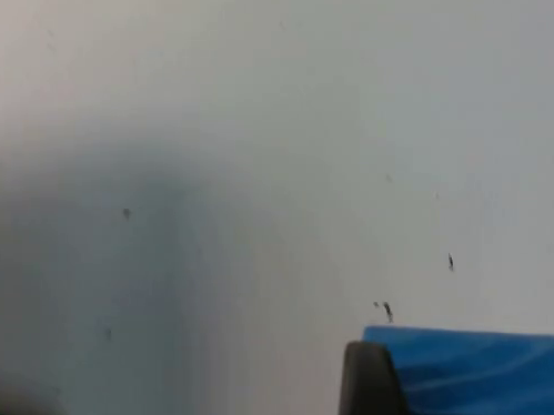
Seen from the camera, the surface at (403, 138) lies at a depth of 0.353 metres.
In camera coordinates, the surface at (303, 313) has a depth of 0.335 metres.
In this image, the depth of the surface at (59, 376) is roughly 0.336 metres.
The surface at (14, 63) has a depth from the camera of 0.378 metres.
